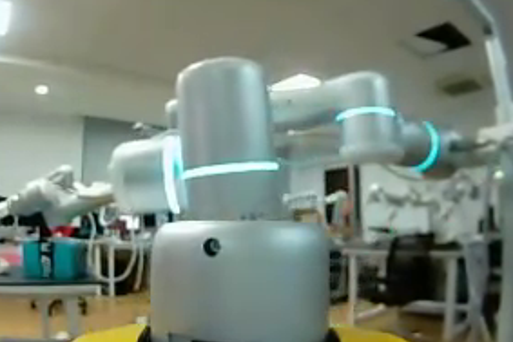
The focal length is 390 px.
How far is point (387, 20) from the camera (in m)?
2.879
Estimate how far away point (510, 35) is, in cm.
274.0
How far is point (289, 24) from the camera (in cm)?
306.0
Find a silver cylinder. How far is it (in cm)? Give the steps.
Position in the image: (231, 172)
Opposite edges: (181, 145), (271, 135)
Size in the image = √((271 − 181)² + (145 − 135)²) = 91 px
Physical size ≈ 9.1 cm
Distance = focal length × physical size ÷ size in the image = 390 × 9.1 ÷ 91 = 39.0 cm
